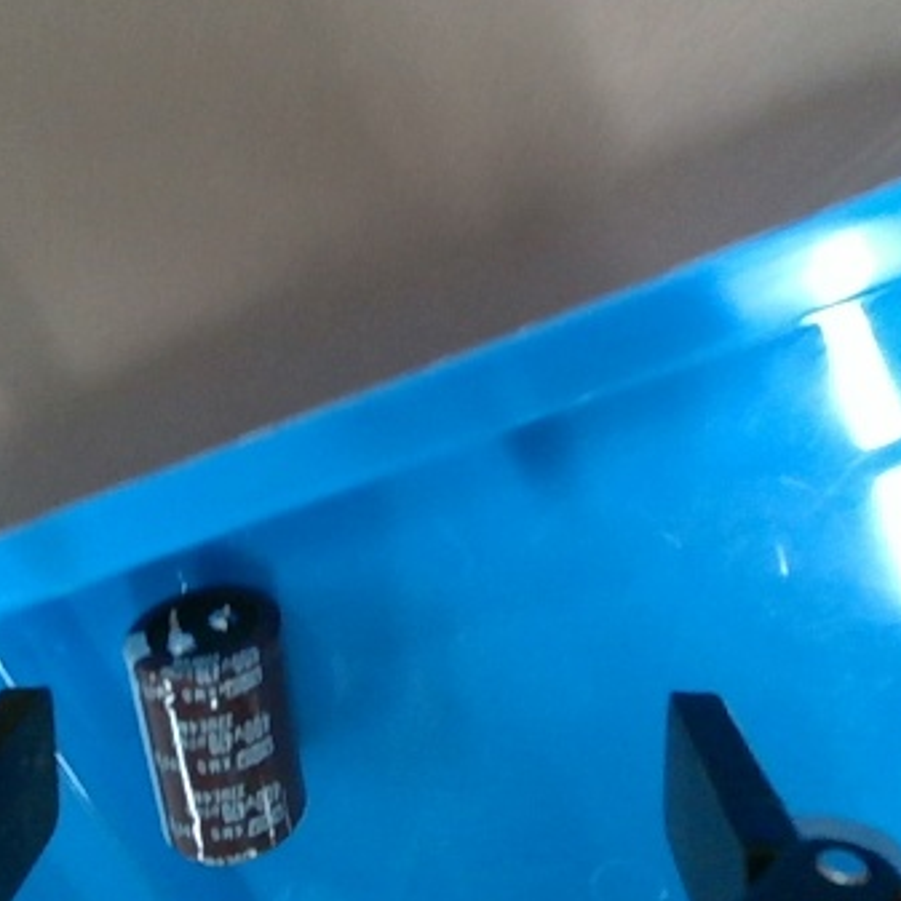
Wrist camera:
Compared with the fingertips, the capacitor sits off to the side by 1.2in to the left.
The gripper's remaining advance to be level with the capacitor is 1.2in.
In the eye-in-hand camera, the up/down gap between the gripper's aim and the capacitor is 0.2in up.
